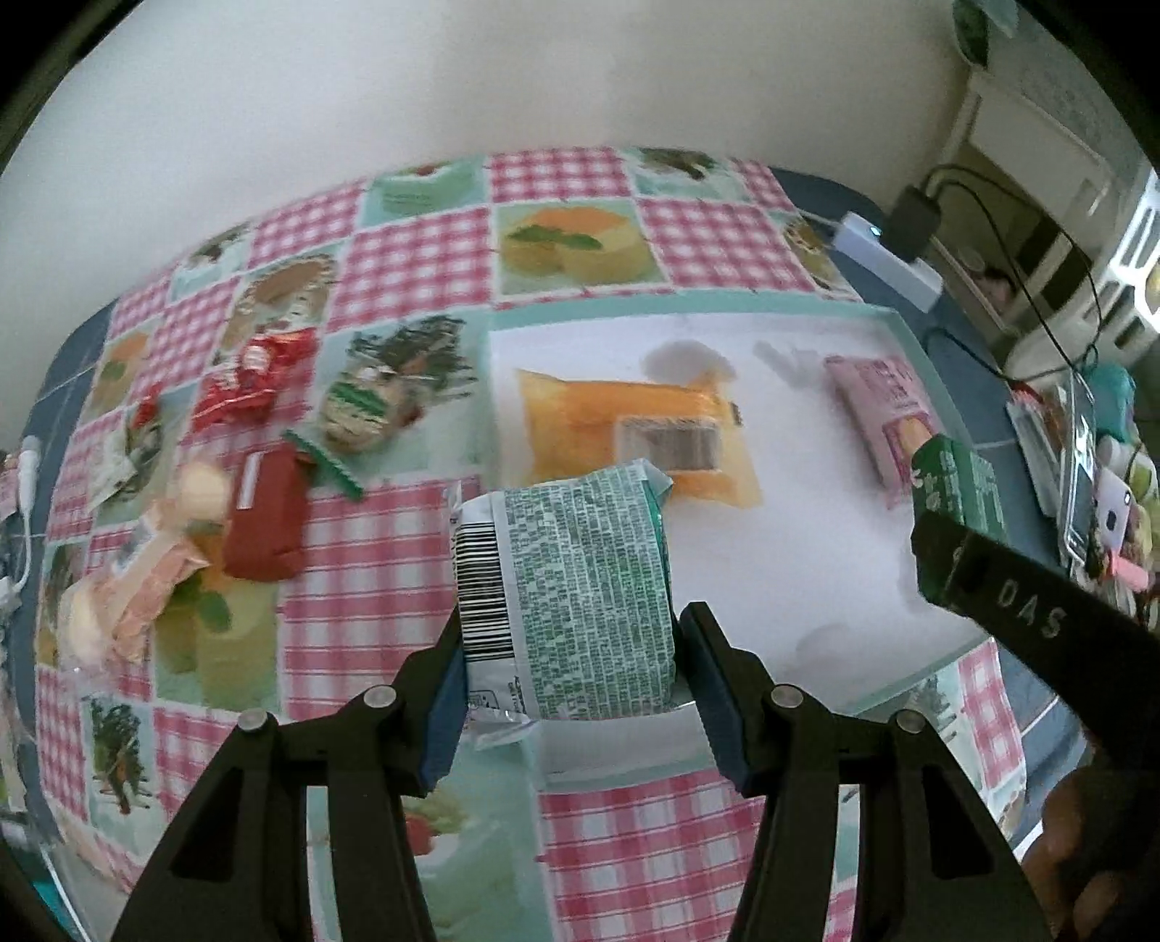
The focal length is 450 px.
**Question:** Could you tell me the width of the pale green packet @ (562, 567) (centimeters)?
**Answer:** 4.9 centimeters wide.

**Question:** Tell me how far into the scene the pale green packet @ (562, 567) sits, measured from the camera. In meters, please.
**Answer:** Approximately 0.101 meters.

